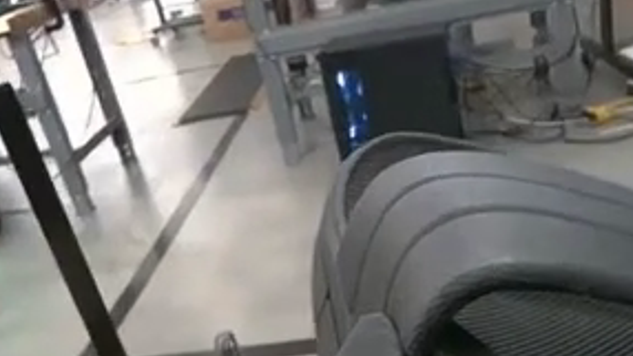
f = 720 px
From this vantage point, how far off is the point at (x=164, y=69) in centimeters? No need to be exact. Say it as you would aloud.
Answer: five hundred twenty centimetres
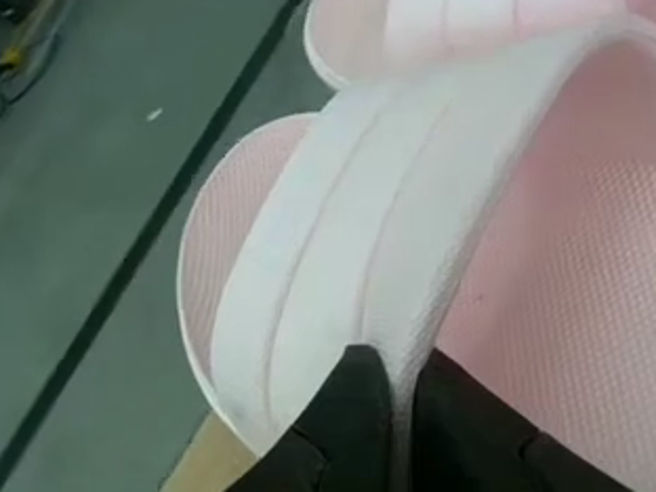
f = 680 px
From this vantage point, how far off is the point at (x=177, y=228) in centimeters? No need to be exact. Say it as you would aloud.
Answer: one hundred seventy-five centimetres
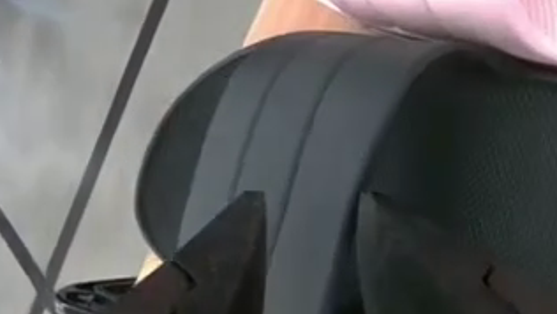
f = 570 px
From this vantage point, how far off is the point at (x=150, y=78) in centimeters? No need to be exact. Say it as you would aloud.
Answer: one hundred seventy-four centimetres
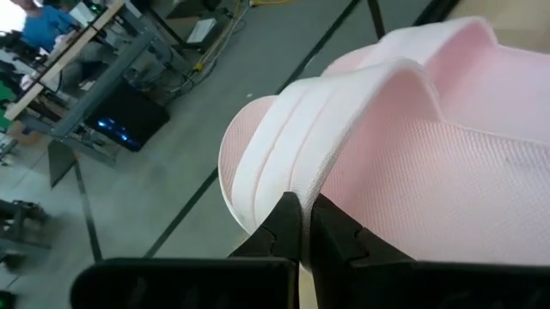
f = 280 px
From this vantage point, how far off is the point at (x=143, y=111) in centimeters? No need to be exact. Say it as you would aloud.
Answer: two hundred fifty centimetres
